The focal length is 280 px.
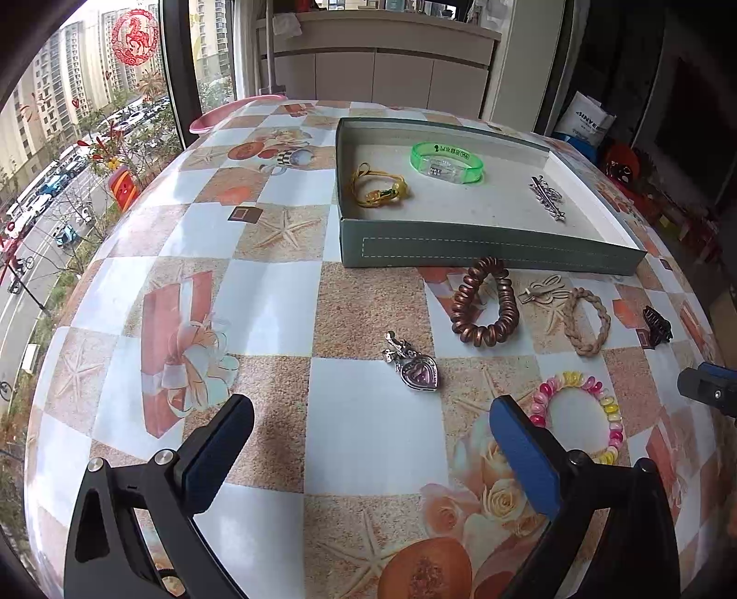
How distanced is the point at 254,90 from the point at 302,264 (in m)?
1.522

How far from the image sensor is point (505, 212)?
22.2cm

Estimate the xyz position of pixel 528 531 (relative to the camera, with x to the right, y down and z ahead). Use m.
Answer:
(0.075, 0.104, 0.091)

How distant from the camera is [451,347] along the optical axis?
14.8cm

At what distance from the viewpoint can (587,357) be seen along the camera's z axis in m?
0.148

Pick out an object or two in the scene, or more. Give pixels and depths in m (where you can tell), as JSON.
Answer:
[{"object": "shallow grey-green tray", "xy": [488, 251], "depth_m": 0.170}, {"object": "coppery spiral coil bracelet", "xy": [485, 304]}, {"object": "pink-and-yellow coiled plastic bracelet", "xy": [576, 415]}, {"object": "tan braided rope bracelet", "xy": [587, 320]}, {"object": "round table", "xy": [258, 295], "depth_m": 0.158}, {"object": "silver bar clip", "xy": [547, 197], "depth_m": 0.239}]

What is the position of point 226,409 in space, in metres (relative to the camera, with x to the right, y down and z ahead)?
(-0.053, 0.035, 0.091)

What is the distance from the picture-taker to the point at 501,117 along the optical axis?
107.4 cm

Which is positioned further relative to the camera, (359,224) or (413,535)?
(359,224)

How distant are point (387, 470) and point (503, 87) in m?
1.562

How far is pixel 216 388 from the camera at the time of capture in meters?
0.124

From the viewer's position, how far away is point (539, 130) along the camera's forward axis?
108.4 centimetres

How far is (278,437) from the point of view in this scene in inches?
4.55

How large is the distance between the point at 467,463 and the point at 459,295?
0.089m

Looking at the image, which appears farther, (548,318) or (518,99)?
(518,99)

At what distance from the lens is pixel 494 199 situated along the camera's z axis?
234mm

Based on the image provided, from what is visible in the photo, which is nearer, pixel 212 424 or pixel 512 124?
pixel 212 424

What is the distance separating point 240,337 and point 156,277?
0.086 metres
